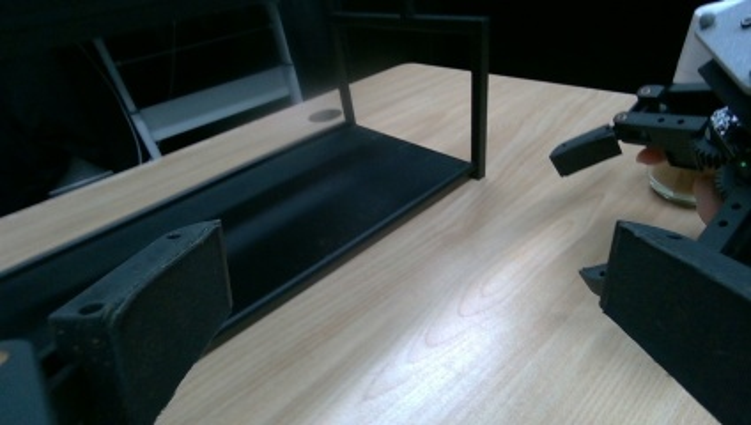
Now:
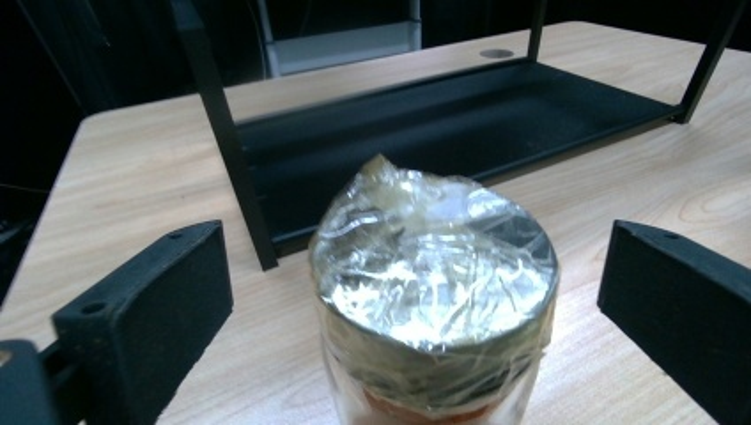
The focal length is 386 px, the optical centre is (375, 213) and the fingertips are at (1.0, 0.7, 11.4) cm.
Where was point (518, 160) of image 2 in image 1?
[305, 270]
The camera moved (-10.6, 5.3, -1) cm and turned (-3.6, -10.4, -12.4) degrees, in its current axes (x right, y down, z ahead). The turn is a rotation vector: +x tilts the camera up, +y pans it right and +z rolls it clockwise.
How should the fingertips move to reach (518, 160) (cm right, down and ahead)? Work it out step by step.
In image 1: (305, 270)
Lens distortion: small
Corrected for the turn = (305, 270) rotated by (3.6, 10.4, 12.4) degrees = (368, 236)
Disparity in x = 368 - 518 = -150 px
Pixels from centre = 368 - 375 = -7 px
Depth = (focal length * move right - pixels from centre * move ahead) / disparity = (386 * (-10.6) - (-7) * (-1)) / (-150) = (-4091.6 - 7) / (-150) = -4098.6 / (-150) = 27.3 cm
Right of the camera = (x - centre x) * depth / focal length = (518 - 375) * 27.3 / 386 = 10.1 cm
Down from the camera = (y - centre y) * depth / focal length = (160 - 213) * 27.3 / 386 = -3.7 cm
From the fingertips = (right, down, depth) - fingertips = (10.1, -3.7, 27.3) - (1.0, 0.7, 11.4) = (9.1, -4.4, 15.9) cm
Is that point where the fingertips would close? no
